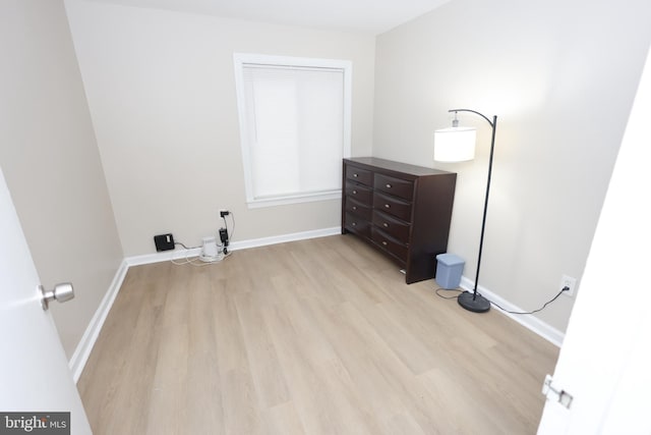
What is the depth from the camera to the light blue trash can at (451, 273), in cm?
251.2
